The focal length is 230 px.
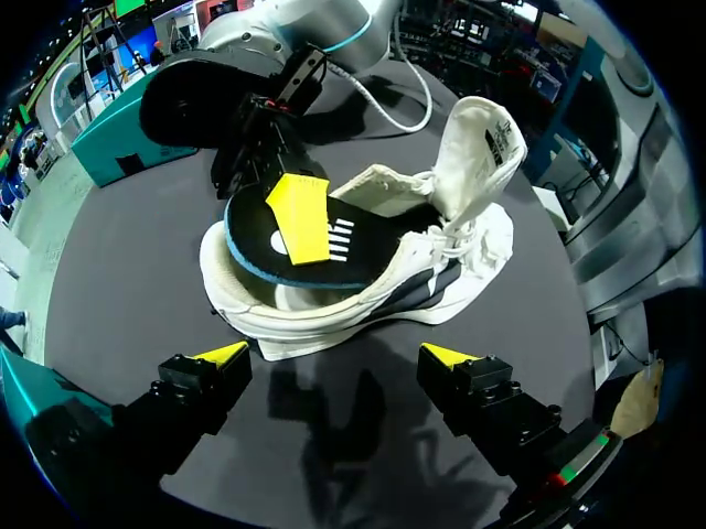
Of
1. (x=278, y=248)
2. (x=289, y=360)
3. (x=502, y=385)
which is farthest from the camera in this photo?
(x=289, y=360)

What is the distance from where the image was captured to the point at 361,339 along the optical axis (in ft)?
0.648

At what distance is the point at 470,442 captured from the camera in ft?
0.496

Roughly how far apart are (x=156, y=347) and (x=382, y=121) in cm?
47.4

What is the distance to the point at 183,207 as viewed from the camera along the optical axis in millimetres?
252

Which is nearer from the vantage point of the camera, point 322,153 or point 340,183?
point 340,183

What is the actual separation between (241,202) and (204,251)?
0.100 feet

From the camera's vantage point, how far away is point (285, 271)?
0.095m

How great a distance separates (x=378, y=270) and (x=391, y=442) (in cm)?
15.6

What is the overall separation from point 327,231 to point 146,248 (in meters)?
0.275

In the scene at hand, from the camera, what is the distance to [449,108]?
1.420 ft

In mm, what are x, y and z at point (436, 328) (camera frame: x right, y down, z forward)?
(87, 62, 205)

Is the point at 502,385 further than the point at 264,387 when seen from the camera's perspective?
No

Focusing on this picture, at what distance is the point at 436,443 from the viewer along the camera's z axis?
0.504ft

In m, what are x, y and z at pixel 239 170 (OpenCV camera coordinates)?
(-0.071, -0.063, 0.138)

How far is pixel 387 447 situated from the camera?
0.502ft

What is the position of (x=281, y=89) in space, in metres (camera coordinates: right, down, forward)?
(-0.037, -0.101, 0.104)

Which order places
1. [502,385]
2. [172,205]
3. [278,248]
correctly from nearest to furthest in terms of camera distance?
[502,385]
[278,248]
[172,205]

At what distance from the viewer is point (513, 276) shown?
9.27 inches

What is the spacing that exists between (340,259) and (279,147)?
0.065m

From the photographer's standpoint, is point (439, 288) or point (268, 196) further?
point (439, 288)

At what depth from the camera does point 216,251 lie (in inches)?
3.93

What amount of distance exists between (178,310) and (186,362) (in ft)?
0.577
